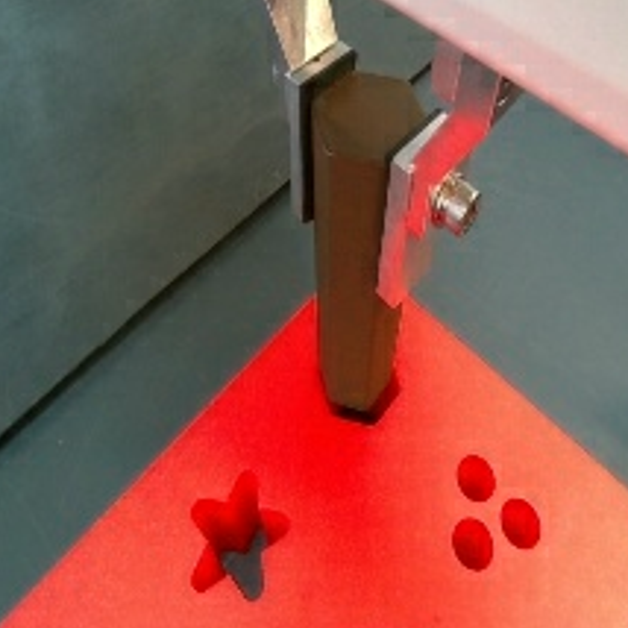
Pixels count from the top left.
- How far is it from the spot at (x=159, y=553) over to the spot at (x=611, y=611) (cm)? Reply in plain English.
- Measured point to point, the spot at (x=159, y=553) and the spot at (x=611, y=611) are 16.1 cm apart.
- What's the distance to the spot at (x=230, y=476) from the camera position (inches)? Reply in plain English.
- From where the picture was taken, the spot at (x=230, y=476) is about 7.2 in away.
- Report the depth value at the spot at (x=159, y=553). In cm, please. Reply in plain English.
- From where the picture was taken, the spot at (x=159, y=553) is about 16.9 cm away.
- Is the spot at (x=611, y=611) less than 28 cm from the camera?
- Yes.
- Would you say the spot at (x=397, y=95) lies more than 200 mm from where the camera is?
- No.
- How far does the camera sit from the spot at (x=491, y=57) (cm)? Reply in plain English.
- The spot at (x=491, y=57) appears at a camera distance of 7.0 cm.
